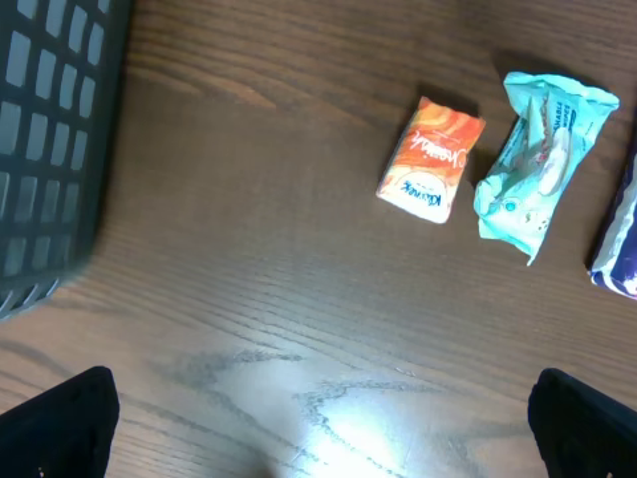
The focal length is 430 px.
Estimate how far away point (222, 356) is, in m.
0.336
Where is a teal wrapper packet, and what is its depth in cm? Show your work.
Location: (564, 108)
Endpoints: (481, 237), (569, 79)
Apparent size = √((569 - 481)² + (237 - 79)²) = 181 px
Actual size ≈ 11.7 cm
Depth = focal length × actual size / apparent size = 430 × 11.7 / 181 = 27.8 cm
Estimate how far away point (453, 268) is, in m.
0.318
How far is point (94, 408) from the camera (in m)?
0.087
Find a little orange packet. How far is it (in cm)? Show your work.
Location: (420, 183)
Endpoints: (409, 211), (450, 109)
Apparent size = √((450 - 409)² + (211 - 109)²) = 110 px
Actual size ≈ 7.2 cm
Depth = focal length × actual size / apparent size = 430 × 7.2 / 110 = 28.1 cm
